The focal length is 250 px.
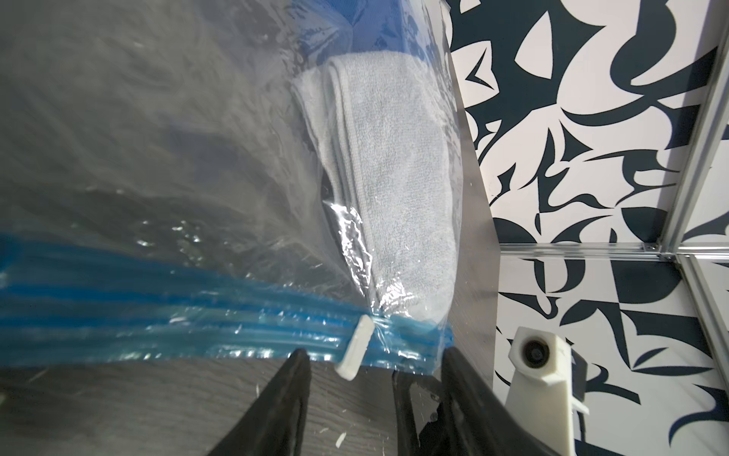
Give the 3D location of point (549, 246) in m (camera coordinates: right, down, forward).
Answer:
(0.596, 0.083, 0.854)

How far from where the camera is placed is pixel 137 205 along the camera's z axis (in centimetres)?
10.7

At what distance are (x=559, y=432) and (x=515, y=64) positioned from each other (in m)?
0.59

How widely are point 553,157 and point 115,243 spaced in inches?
31.19

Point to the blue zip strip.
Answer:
[157, 308]

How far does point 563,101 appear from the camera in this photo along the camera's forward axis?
0.54 metres

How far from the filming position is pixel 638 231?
0.71 meters

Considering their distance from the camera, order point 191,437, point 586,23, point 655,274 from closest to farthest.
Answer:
point 191,437 → point 586,23 → point 655,274

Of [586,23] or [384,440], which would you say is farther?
[586,23]

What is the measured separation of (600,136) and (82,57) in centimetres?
79.2

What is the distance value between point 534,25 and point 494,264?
60.3 centimetres

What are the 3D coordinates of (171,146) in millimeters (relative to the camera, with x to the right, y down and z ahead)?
(-93, -32, 119)

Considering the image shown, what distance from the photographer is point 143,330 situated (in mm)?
105

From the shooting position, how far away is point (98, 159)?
9.9 cm

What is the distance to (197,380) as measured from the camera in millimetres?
122

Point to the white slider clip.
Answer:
(355, 347)

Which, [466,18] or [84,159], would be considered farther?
[466,18]

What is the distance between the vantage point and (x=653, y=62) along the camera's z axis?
1.493ft

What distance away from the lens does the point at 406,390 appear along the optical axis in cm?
15.9
